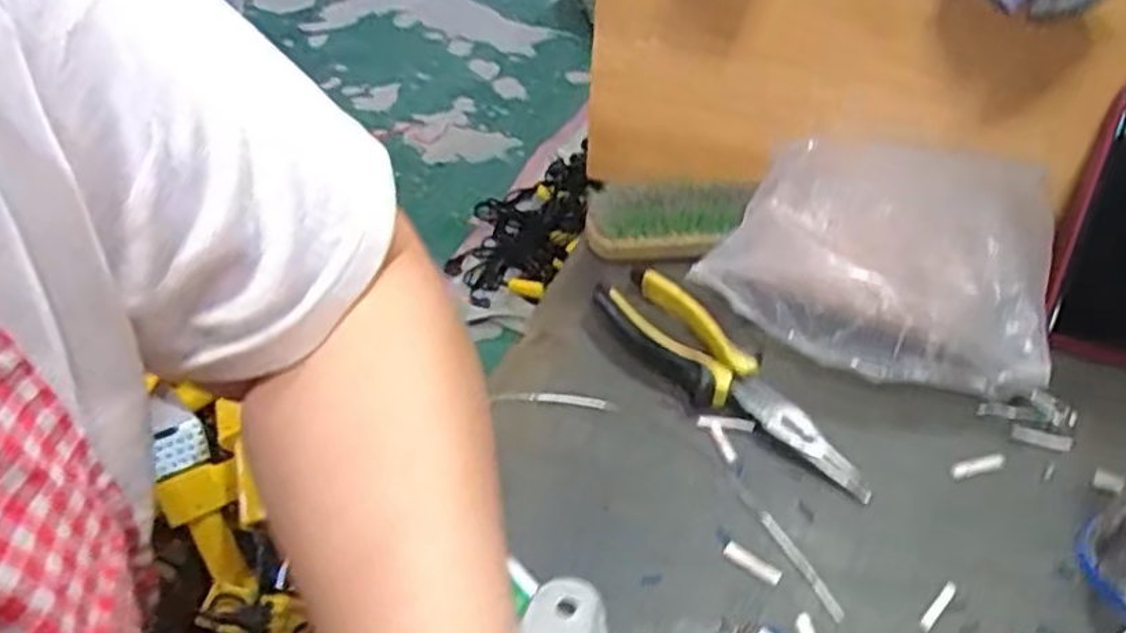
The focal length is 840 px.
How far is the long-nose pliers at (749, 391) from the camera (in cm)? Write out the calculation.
Opposite edges: (613, 286), (863, 503)
Real size across the line of sight ≈ 18.3 cm
Apparent size = √((863 − 613)² + (503 − 286)²) = 331 px
Distance = focal length × real size ÷ apparent size = 840 × 18.3 ÷ 331 = 46.4 cm
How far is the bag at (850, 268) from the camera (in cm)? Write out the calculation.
Opposite edges: (689, 272), (1047, 326)
Real size across the line of sight ≈ 22.1 cm
Apparent size = √((1047 − 689)² + (326 − 272)²) = 362 px
Distance = focal length × real size ÷ apparent size = 840 × 22.1 ÷ 362 = 51.3 cm
